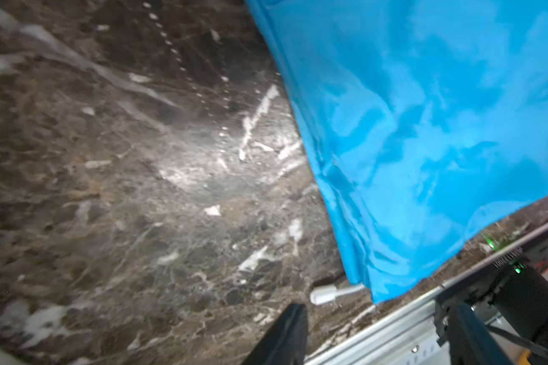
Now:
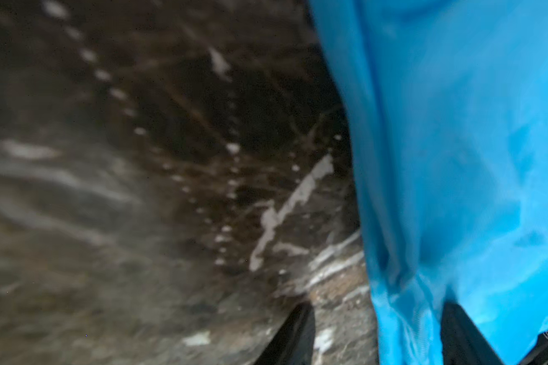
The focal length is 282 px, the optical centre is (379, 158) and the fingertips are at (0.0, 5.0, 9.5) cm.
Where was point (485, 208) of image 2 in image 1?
[374, 115]
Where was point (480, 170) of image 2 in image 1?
[364, 94]
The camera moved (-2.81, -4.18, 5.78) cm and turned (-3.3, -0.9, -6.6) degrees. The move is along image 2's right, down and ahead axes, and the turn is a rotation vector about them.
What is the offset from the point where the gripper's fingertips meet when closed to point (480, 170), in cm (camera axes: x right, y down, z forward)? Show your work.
Same point in image 1: (364, 94)
Lens distortion: small
Without the rotation = (364, 94) rotated by (3.3, 0.9, 6.6) degrees = (377, 76)
Disparity in x = 377 - 480 = -103 px
Pixels from centre = 377 - 379 = -2 px
Depth = (focal length * move right - pixels from centre * move ahead) / disparity = (282 * (-2.81) - (-2) * 5.78) / (-103) = (-792.42 - (-11.56)) / (-103) = -780.86 / (-103) = 7.6 cm
Right of the camera = (x - centre x) * depth / focal length = (480 - 379) * 7.6 / 282 = 2.7 cm
Down from the camera = (y - centre y) * depth / focal length = (170 - 158) * 7.6 / 282 = 0.3 cm
From the fingertips = (right, down, depth) - fingertips = (2.7, 0.3, 7.6) - (0.0, 5.0, 9.5) = (2.7, -4.7, -1.9) cm
Would the fingertips close on that exact spot? no
